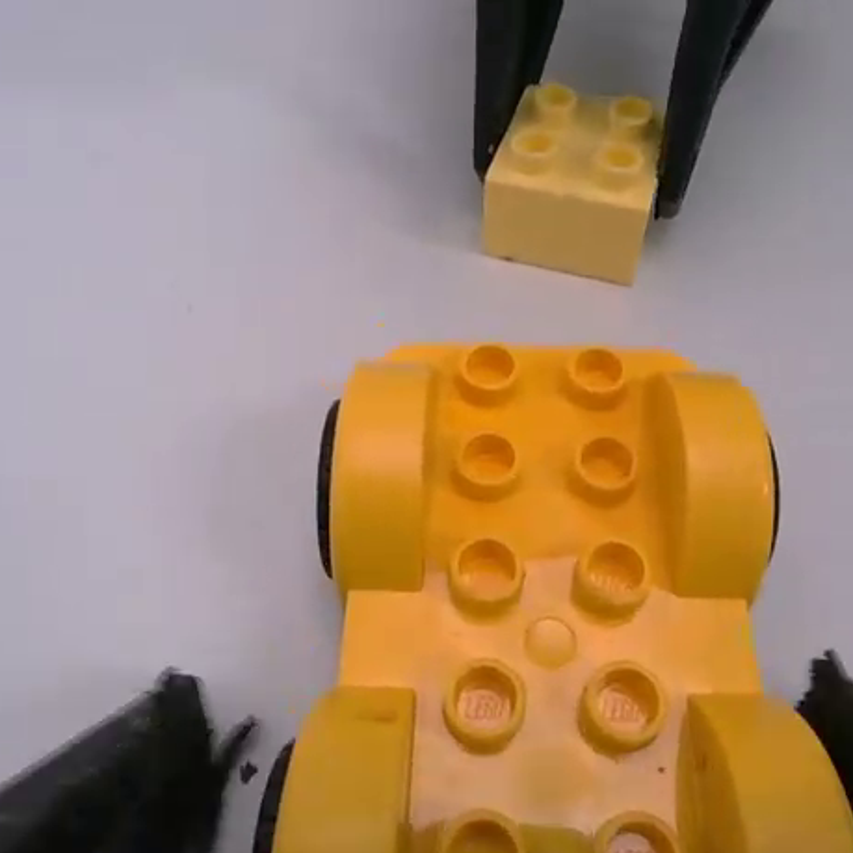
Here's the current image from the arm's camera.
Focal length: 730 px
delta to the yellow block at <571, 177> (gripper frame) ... right by 15 mm, up by 59 mm, forward by 81 mm
